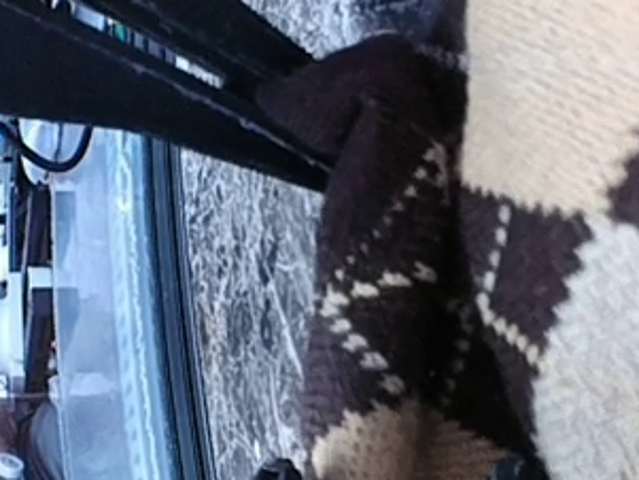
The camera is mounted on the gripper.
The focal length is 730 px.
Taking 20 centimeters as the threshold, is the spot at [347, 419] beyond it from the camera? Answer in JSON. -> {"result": false}
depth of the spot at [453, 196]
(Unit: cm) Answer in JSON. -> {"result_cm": 9.1}
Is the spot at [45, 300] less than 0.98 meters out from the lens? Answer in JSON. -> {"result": true}
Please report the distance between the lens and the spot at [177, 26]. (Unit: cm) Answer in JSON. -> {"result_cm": 9.0}
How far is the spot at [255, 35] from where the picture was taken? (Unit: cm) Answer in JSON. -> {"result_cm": 9.3}
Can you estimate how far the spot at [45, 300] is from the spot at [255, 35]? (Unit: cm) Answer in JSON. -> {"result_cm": 75.5}
